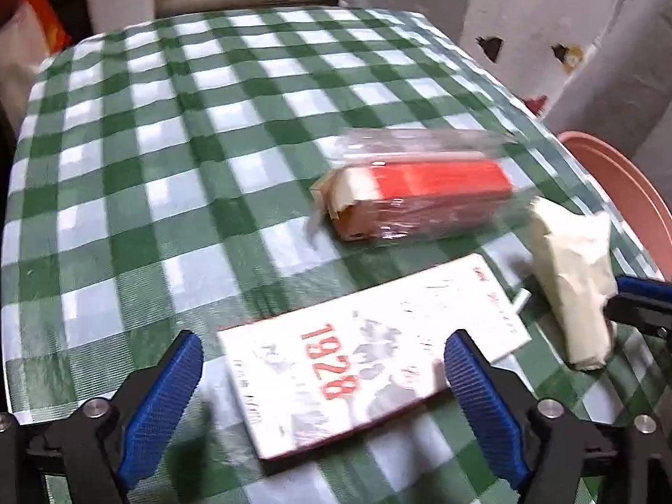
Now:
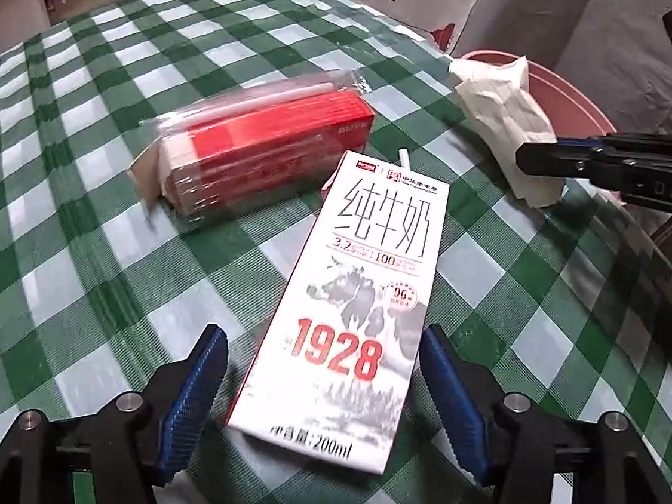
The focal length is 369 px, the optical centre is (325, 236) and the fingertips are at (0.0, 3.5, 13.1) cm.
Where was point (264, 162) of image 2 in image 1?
[427, 210]
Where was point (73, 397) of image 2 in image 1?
[210, 391]
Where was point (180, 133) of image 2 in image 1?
[362, 168]
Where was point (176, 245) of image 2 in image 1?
[336, 267]
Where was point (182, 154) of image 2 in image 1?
[363, 188]
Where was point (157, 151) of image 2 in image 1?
[334, 178]
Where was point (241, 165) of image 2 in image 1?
[412, 210]
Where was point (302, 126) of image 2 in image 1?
[463, 188]
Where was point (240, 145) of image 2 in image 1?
[415, 193]
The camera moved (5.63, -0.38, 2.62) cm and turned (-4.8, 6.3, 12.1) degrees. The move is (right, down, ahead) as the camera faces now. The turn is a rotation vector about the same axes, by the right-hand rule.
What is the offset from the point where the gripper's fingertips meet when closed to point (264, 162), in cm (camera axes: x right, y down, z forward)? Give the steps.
In image 1: (427, 210)
Lens distortion: small
Corrected for the turn = (427, 210) rotated by (4.8, -6.3, -12.1) degrees = (375, 163)
Shift in x = 375 − 264 = 111 px
Pixels from centre = 375 − 325 = 50 px
Depth = (focal length × move right − pixels from centre × move ahead) / shift = (369 × 5.63 − 50 × 2.62) / 111 = (2077.47 − 131) / 111 = 1946.47 / 111 = 17.5 cm
Right of the camera = (x − centre x) × depth / focal length = (264 − 325) × 17.5 / 369 = -2.9 cm
Down from the camera = (y − centre y) × depth / focal length = (162 − 236) × 17.5 / 369 = -3.5 cm
From the fingertips = (right, down, depth) − fingertips = (-2.9, -3.5, 17.5) − (0.0, 3.5, 13.1) = (-2.9, -7.0, 4.4) cm
Is that point where the fingertips would close? no
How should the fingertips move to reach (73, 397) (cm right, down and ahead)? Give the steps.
In image 1: (210, 391)
Lens distortion: too large to triangulate
Estimated depth ≈ 11.7 cm
Right of the camera ≈ -10.6 cm
Down from the camera ≈ 6.8 cm
From the fingertips = (right, down, depth) − fingertips = (-10.6, 6.8, 11.7) − (0.0, 3.5, 13.1) = (-10.6, 3.3, -1.4) cm
Is that point where the fingertips would close? no
